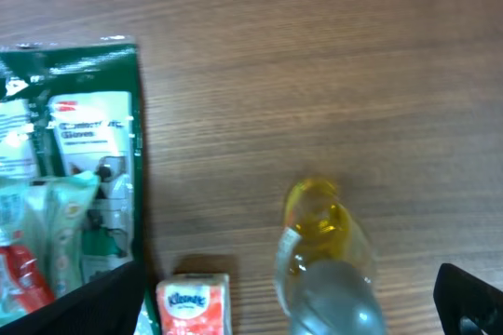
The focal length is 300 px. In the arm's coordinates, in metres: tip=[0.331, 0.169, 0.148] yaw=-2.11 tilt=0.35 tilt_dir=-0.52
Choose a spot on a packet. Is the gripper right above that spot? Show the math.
Packet: pixel (192, 294)
Going straight down, the gripper lands at: (291, 194)
Offset right in the image ≈ -0.076 m
Offset up in the image ≈ -0.077 m
Image right, in the arm's axes = (cos(yaw), sin(yaw)) = (cos(-2.11), sin(-2.11)) = (-0.513, -0.858)
Image up, in the arm's axes = (-sin(yaw), cos(yaw)) = (0.858, -0.513)
Move = offset right × image right + offset up × image up = -0.076 × (-0.513, -0.858) + (-0.077) × (0.858, -0.513) = (-0.027, 0.105) m
New position = tip + move = (0.331, 0.169) + (-0.027, 0.105) = (0.304, 0.274) m
Length of the move = √((-0.027)² + 0.105²) = 0.108 m
Lined up (within 0.02 m)? 0.108 ≥ 0.02, so no
